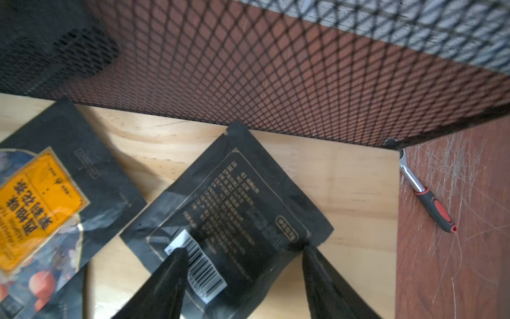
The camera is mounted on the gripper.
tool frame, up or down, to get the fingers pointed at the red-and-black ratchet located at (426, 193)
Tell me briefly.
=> You'd move down.
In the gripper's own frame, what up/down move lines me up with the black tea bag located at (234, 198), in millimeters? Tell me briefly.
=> It's 26 mm up in the gripper's frame.
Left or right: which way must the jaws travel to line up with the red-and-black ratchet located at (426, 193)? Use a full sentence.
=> The red-and-black ratchet located at (426, 193) is positioned to the gripper's right.
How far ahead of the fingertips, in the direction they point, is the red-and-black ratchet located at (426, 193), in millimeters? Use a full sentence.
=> Projected onto the approach axis, the distance from the fingertips to the red-and-black ratchet located at (426, 193) comes to 149 mm.
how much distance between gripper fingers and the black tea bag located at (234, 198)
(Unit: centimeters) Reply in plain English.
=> Straight-line range from the fingertips to the black tea bag located at (234, 198): 3 cm.
